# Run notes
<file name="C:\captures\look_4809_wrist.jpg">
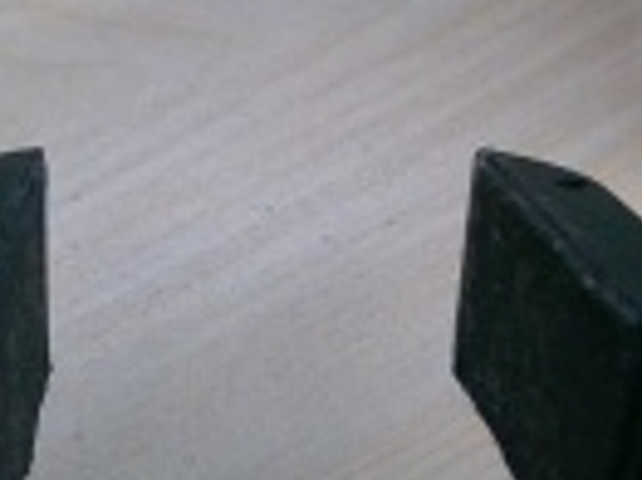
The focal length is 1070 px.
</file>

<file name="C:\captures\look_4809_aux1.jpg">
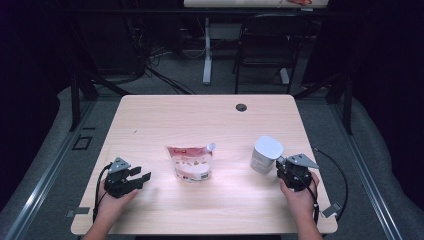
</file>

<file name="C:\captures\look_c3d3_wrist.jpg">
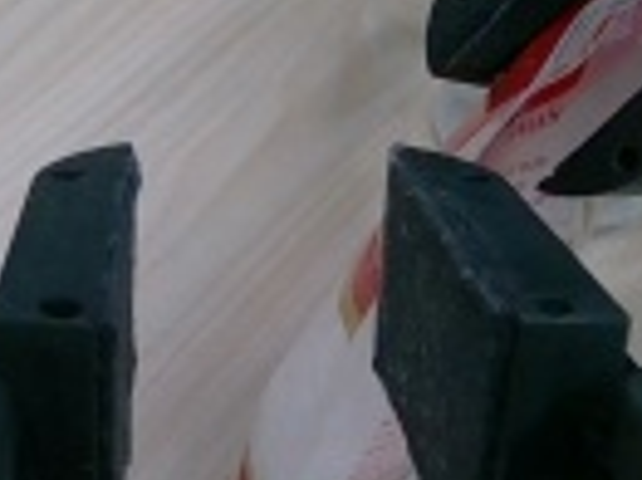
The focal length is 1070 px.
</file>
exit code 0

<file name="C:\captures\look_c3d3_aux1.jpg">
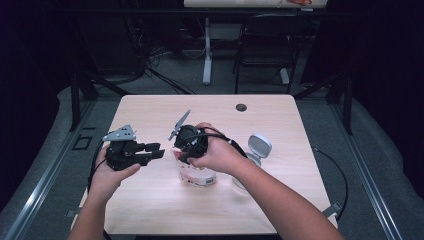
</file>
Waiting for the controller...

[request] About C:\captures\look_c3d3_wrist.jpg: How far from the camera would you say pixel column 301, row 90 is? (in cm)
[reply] 39.8 centimeters from the camera.
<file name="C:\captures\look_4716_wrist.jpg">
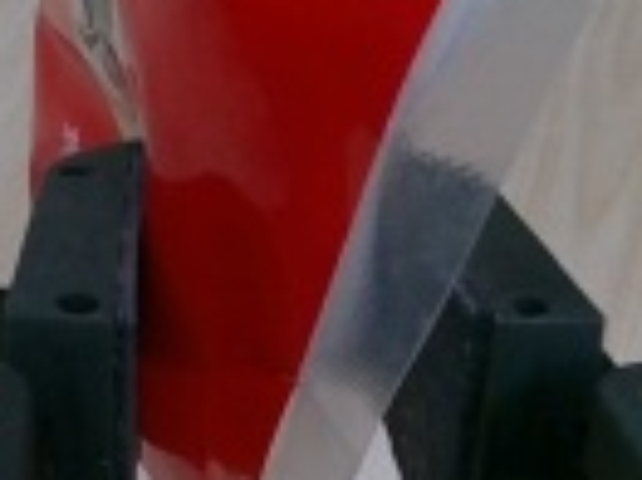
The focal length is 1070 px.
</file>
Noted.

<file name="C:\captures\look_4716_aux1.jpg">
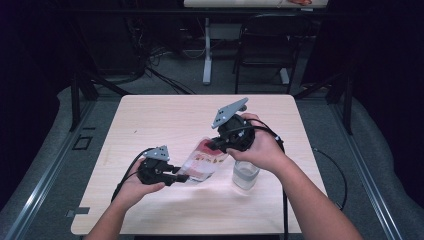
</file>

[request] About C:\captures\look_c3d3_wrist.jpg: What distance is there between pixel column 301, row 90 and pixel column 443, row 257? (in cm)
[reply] The distance is about 31.0 centimeters.
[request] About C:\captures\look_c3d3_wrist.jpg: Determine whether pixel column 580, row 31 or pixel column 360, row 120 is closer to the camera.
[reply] pixel column 580, row 31
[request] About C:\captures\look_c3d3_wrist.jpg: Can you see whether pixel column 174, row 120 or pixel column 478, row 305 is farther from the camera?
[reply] That's pixel column 174, row 120.
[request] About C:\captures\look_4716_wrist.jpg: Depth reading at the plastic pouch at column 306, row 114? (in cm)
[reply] It's 8.4 centimeters away.
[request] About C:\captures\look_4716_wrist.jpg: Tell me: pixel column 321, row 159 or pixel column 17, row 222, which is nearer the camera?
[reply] Pretty sure it's pixel column 321, row 159.
